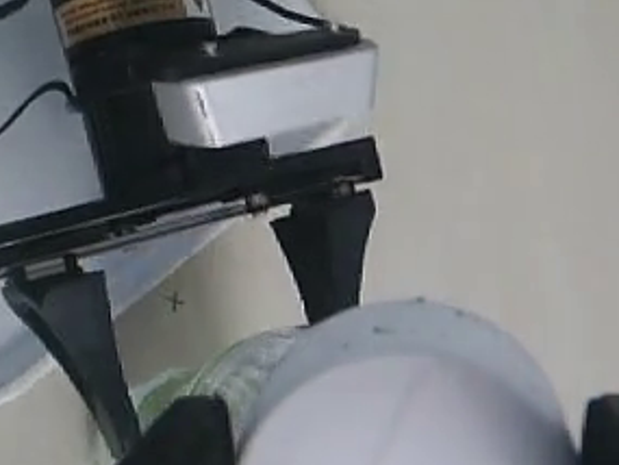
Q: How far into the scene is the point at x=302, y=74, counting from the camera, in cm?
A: The depth is 29.0 centimeters.
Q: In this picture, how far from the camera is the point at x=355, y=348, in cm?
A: 11.2 centimeters.
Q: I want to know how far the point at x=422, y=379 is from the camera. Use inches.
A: Around 4.2 inches.
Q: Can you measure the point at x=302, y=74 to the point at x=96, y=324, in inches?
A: The distance is about 4.1 inches.
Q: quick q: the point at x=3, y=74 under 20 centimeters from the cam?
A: nope
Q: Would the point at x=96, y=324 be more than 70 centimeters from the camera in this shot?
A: nope
